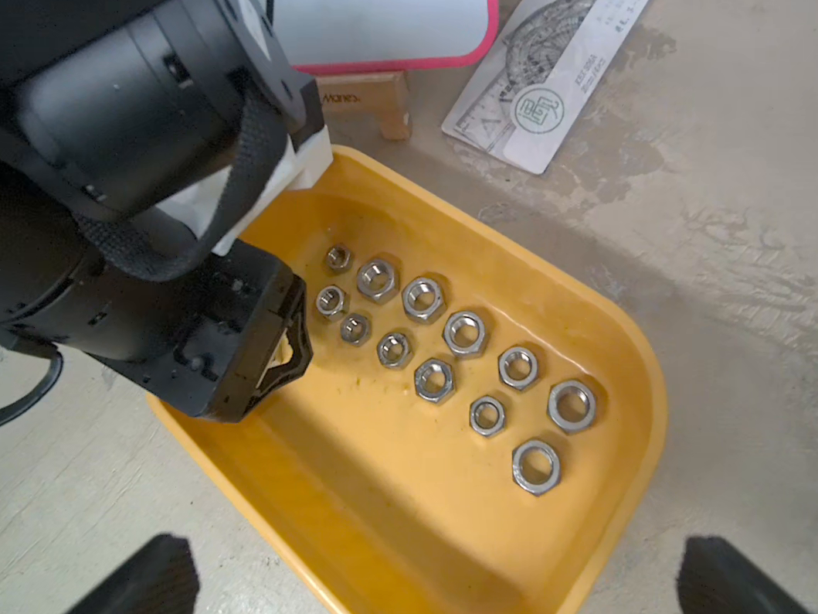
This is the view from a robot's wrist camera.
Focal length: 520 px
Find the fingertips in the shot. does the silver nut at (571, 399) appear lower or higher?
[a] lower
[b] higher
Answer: b
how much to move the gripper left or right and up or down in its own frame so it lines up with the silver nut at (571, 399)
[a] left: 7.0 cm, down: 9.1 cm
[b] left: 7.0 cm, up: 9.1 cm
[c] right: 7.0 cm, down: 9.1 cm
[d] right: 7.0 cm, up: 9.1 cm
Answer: c
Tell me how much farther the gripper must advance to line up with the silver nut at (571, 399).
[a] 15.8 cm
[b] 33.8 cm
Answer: a
